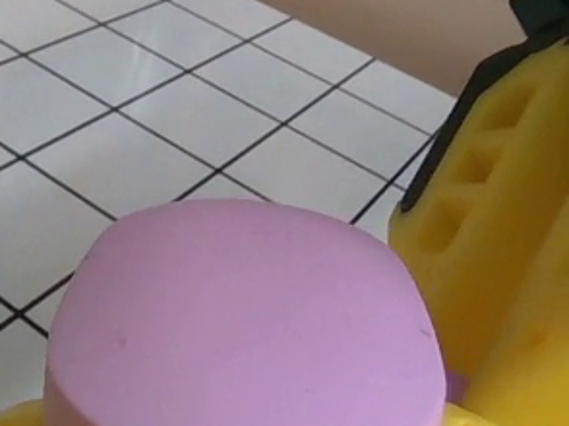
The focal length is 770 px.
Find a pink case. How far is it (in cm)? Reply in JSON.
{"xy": [244, 343], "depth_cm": 7.0}
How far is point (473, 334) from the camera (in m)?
0.111
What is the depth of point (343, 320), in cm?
7.5
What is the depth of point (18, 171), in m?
0.514
